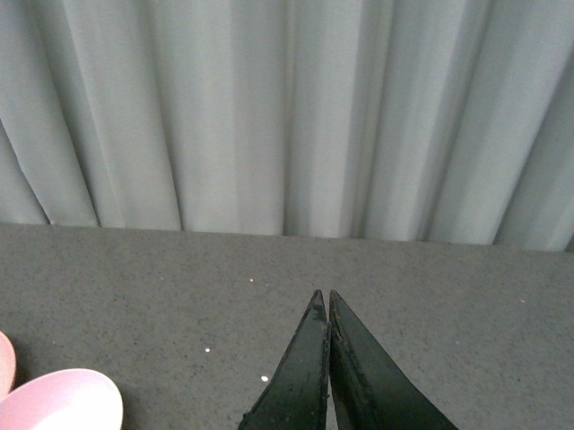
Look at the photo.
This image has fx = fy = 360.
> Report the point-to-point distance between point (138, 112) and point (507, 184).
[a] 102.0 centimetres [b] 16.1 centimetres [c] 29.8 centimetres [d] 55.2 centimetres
d
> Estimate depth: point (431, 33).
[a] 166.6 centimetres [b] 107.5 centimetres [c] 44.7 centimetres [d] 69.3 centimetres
c
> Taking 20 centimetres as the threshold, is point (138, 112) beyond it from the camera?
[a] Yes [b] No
a
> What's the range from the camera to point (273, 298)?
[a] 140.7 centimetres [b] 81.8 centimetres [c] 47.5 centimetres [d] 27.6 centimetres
c
